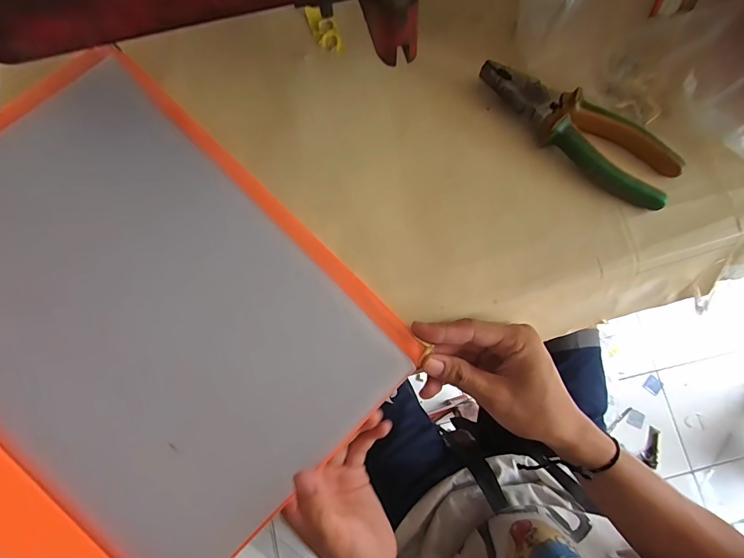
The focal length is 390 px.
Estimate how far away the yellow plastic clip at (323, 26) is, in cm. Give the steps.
Edges: (315, 6), (334, 51)
Physical span across the view: about 4.1 cm
Span in the image = sqrt((334 - 315)^2 + (51 - 6)^2) = 49 px
Distance from the camera = focal length * physical span / span in the image = 390 * 4.1 / 49 = 32.6 cm
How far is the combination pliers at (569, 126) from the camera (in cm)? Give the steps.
Edges: (486, 61), (677, 176)
Physical span across the view: about 17.6 cm
Span in the image = sqrt((677 - 486)^2 + (176 - 61)^2) = 223 px
Distance from the camera = focal length * physical span / span in the image = 390 * 17.6 / 223 = 30.8 cm
